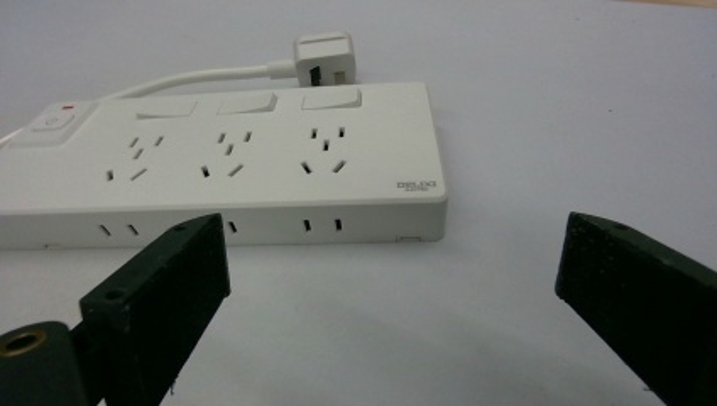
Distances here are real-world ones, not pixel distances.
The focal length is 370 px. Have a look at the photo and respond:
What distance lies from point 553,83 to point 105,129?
0.255 metres

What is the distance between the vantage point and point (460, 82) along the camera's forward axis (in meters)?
0.235

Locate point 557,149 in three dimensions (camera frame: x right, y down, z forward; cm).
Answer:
(10.1, -2.7, 18.6)

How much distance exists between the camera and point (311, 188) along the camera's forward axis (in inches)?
5.77

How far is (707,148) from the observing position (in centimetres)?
17.7

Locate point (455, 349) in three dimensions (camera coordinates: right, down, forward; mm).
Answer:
(33, 49, 124)

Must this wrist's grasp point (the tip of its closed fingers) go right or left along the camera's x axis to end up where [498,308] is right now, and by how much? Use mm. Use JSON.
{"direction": "right", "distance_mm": 42}

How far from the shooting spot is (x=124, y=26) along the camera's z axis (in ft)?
1.153

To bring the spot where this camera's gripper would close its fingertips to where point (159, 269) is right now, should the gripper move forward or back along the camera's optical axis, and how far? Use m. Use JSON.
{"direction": "back", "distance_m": 0.045}

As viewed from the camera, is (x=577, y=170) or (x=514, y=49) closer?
(x=577, y=170)

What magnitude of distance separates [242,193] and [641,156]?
0.188 meters

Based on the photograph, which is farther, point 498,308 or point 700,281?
point 498,308

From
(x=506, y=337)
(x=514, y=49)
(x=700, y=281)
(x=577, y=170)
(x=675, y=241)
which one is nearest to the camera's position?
(x=700, y=281)

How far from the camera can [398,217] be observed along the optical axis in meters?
0.146

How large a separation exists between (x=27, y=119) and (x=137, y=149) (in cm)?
14.3

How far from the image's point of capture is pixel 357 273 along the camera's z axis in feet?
0.482

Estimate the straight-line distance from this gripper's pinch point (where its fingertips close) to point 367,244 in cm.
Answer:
4.5

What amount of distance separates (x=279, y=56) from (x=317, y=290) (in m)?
0.203

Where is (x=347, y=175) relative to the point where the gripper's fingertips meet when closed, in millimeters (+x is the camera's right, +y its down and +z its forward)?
(-13, -18, 38)

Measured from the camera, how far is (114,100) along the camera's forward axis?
7.98 inches

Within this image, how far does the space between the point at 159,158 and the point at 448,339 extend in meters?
0.144

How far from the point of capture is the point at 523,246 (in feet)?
0.490

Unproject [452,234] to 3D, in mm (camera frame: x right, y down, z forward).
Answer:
(40, 13, 156)

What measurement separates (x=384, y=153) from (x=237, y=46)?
0.676 feet

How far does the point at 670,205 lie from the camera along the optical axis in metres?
0.157

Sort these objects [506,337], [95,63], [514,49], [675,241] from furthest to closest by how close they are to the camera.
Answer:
[95,63], [514,49], [675,241], [506,337]

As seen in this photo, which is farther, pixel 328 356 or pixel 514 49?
pixel 514 49
